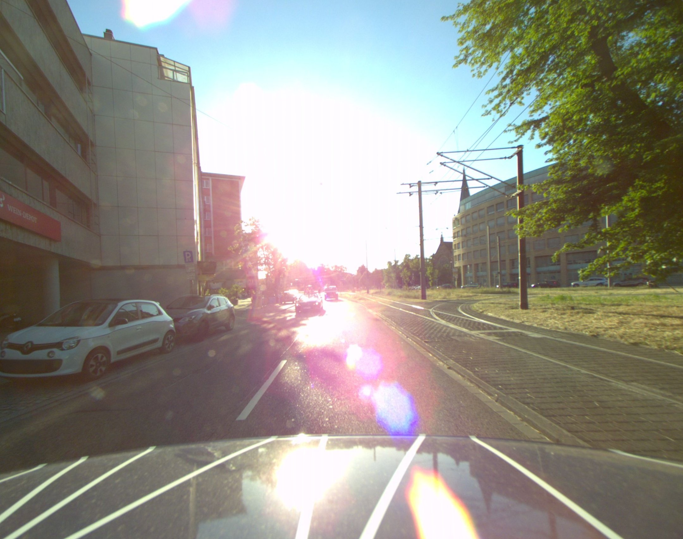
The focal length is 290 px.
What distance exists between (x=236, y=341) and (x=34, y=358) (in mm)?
5504

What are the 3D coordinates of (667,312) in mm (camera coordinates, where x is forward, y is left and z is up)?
(9049, -9626, -1336)

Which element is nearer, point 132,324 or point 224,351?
point 132,324

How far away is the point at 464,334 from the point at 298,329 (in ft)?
21.4

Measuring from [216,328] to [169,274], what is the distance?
36.3 ft

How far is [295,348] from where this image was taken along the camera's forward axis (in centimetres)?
806

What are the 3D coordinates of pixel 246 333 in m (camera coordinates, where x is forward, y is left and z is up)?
(11.87, 4.07, -2.75)

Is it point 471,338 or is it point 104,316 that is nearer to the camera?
point 104,316

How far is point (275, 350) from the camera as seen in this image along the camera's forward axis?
802 cm

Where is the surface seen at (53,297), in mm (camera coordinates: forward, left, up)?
(12958, 13870, -1349)

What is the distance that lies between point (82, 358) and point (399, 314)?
42.6 ft

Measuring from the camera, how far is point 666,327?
7447 mm

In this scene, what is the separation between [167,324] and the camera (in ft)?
25.4

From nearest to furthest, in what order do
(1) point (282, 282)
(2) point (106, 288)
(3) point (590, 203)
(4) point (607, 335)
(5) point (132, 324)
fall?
1. (5) point (132, 324)
2. (4) point (607, 335)
3. (3) point (590, 203)
4. (2) point (106, 288)
5. (1) point (282, 282)

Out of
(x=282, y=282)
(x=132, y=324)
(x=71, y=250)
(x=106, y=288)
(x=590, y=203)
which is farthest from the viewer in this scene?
(x=282, y=282)

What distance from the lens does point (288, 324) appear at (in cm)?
1411

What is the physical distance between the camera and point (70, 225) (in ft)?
46.2

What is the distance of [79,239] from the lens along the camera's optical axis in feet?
48.9

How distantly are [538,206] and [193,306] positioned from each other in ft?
42.9

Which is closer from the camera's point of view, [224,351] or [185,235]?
[224,351]

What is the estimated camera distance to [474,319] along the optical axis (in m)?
12.3

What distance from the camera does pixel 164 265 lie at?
19.1 meters

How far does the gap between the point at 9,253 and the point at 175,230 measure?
893cm
